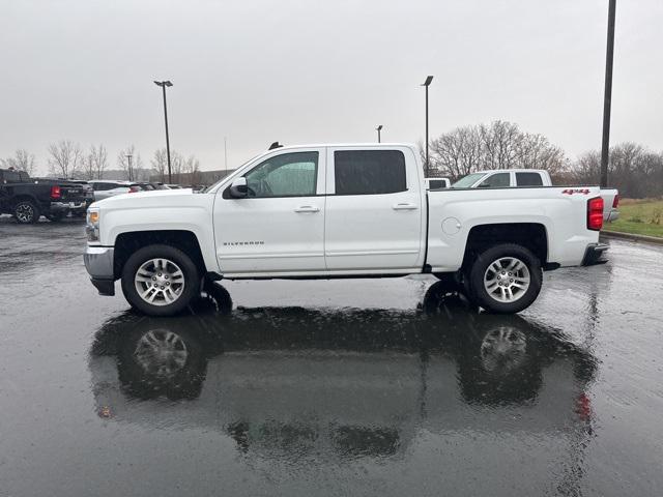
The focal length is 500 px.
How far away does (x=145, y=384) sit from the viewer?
13.5ft

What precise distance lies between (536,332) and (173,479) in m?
4.06

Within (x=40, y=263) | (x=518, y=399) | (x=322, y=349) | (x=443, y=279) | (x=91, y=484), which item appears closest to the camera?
(x=91, y=484)

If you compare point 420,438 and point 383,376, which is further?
point 383,376

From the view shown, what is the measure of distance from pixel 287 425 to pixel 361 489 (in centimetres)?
85

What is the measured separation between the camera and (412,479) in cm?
279

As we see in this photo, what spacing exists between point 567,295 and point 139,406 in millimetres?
5935

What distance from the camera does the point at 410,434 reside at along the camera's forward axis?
329 centimetres

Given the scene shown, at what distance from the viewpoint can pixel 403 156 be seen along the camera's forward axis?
6.18m

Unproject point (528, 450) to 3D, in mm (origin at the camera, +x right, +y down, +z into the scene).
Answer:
(1208, 1240, 3072)

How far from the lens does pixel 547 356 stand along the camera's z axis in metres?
4.68

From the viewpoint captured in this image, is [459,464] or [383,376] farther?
[383,376]

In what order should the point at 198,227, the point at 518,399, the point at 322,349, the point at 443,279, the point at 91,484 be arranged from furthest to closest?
the point at 443,279
the point at 198,227
the point at 322,349
the point at 518,399
the point at 91,484

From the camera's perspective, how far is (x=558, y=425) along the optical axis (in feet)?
11.1

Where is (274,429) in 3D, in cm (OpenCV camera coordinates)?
(-39, 121, 336)

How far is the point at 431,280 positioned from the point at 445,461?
5427 mm

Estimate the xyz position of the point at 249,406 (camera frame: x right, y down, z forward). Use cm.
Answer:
(-61, 117, 371)

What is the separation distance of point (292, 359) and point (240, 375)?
1.78 ft

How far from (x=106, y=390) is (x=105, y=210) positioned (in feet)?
8.72

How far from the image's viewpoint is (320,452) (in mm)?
3068

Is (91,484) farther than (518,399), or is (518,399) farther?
(518,399)

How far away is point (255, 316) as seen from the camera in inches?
241

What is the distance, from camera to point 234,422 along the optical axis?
11.3 ft
